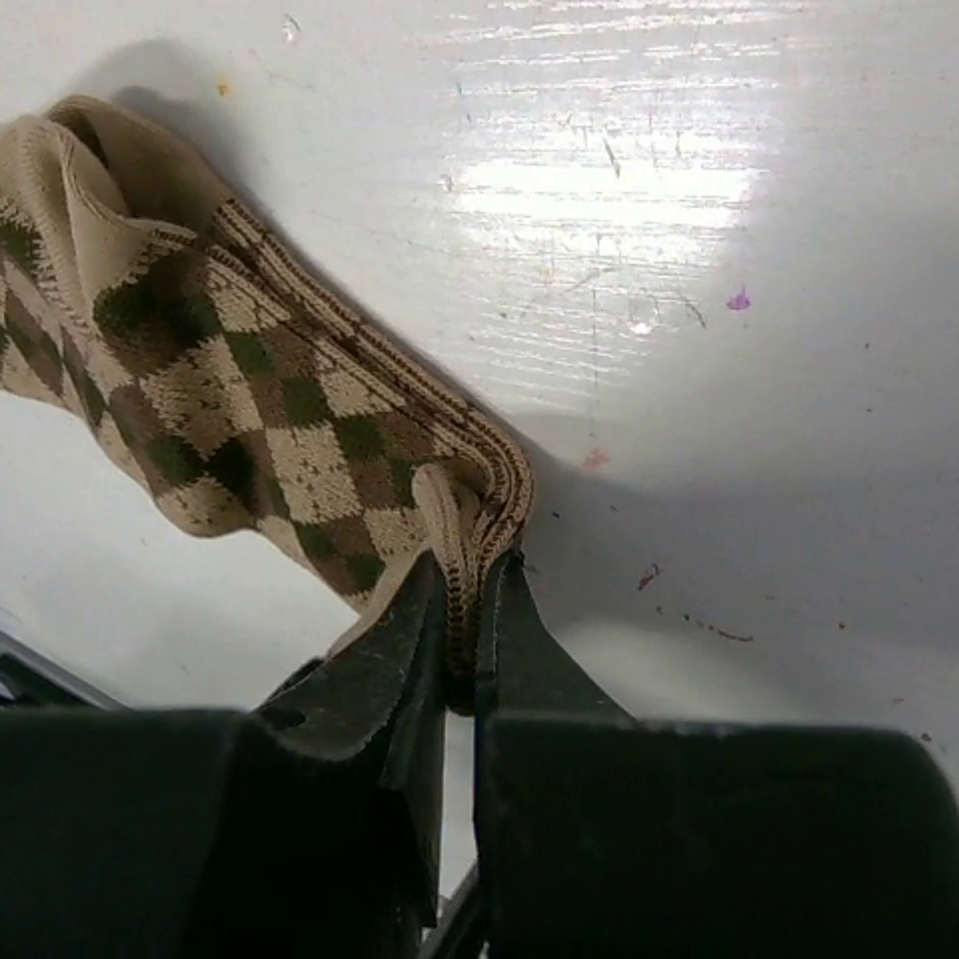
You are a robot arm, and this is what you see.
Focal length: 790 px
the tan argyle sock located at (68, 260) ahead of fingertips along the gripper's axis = 5.6 cm
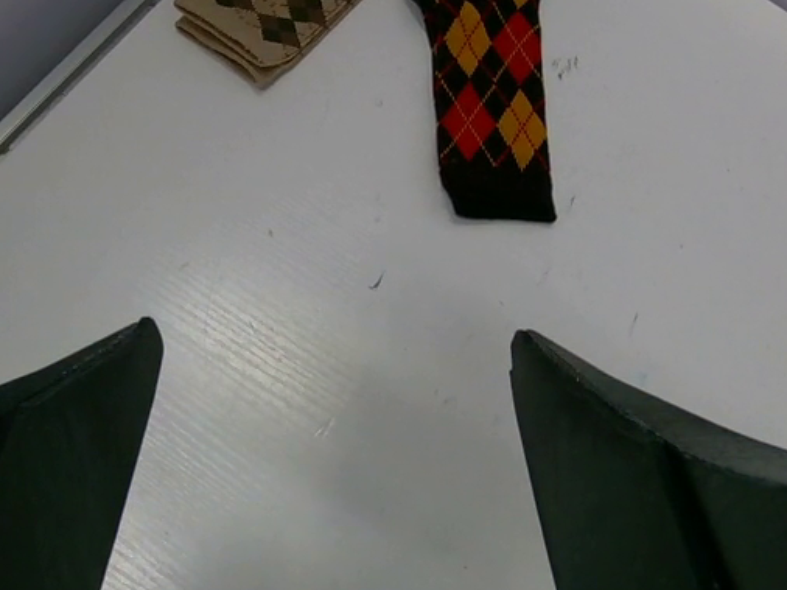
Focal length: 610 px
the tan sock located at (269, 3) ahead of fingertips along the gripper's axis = 30.4 cm
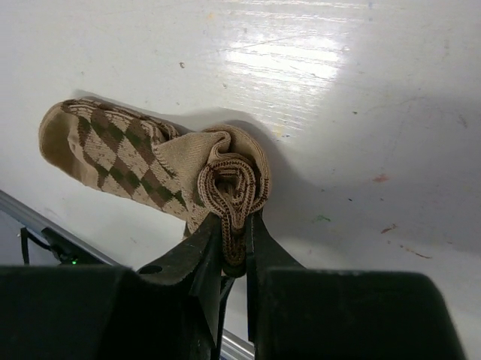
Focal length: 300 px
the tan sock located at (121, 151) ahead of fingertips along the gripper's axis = 5.9 cm
